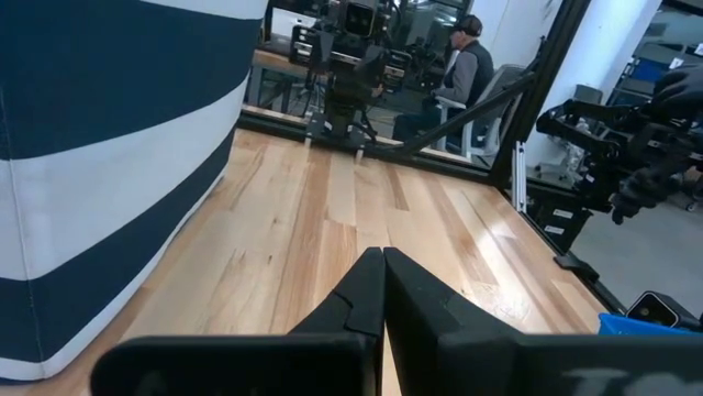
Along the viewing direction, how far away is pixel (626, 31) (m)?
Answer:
4.347 metres.
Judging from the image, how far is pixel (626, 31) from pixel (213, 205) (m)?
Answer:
5.677 metres.
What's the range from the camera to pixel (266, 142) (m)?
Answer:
0.687 metres.
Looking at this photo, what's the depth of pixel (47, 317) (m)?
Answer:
0.192 metres.
